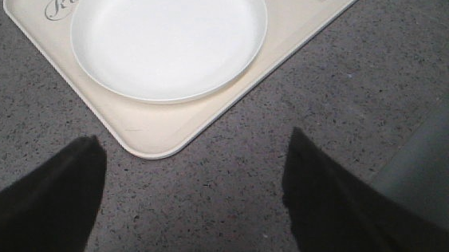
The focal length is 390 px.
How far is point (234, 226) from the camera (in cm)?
27.6
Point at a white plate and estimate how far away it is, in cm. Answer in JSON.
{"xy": [170, 26], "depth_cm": 38.0}
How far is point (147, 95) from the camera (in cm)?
33.5
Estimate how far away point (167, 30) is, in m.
0.377
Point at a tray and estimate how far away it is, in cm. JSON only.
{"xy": [154, 131], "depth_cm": 32.0}
